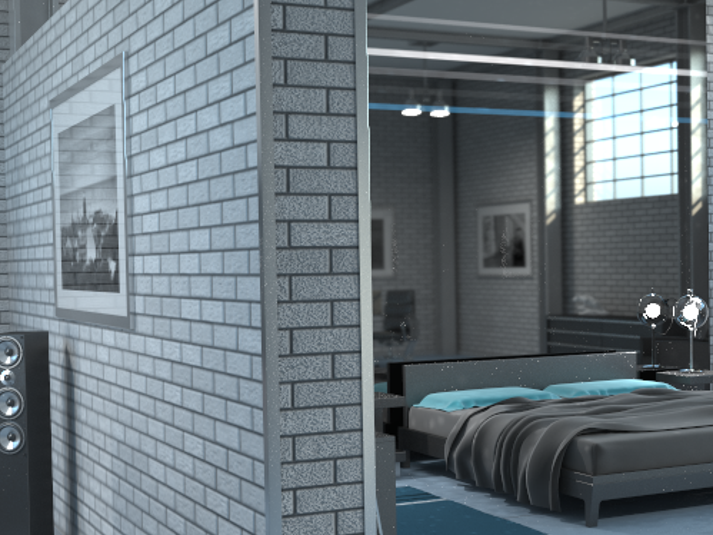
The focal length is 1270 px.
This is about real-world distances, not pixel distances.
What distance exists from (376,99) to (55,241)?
288 centimetres

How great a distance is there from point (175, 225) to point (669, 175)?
5.82 metres

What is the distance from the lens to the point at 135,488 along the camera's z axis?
4.79m

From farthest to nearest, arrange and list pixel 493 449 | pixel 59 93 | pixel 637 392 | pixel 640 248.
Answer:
pixel 640 248 > pixel 637 392 > pixel 493 449 > pixel 59 93

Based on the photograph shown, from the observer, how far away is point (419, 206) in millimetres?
8402

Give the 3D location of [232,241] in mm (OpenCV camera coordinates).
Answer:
(-350, -74, 3640)

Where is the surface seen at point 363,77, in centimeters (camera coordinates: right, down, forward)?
(2, -52, 349)

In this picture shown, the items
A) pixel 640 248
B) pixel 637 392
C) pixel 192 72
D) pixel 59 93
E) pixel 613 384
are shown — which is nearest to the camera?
pixel 192 72

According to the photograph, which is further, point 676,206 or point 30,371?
point 676,206

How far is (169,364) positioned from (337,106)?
1.26 meters

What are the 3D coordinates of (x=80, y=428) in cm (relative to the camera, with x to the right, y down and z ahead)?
(-121, 71, 570)

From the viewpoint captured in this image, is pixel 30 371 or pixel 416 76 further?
pixel 416 76

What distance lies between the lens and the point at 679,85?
9244 millimetres

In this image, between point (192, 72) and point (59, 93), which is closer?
point (192, 72)

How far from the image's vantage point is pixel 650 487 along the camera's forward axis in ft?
20.6

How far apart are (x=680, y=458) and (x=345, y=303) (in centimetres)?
350

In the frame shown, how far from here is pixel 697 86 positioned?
932 centimetres

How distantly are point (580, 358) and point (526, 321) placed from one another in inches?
18.2

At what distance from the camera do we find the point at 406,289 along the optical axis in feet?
27.4

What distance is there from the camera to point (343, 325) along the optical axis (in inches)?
137

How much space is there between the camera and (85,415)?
5.60 meters

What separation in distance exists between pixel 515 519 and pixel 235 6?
12.1 ft

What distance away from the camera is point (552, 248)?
347 inches
